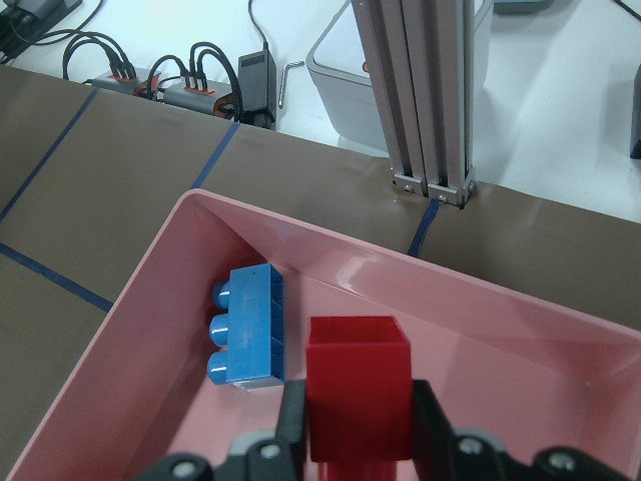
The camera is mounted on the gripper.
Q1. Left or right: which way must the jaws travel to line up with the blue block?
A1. left

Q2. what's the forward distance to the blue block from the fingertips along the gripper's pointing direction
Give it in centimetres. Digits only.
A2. 20

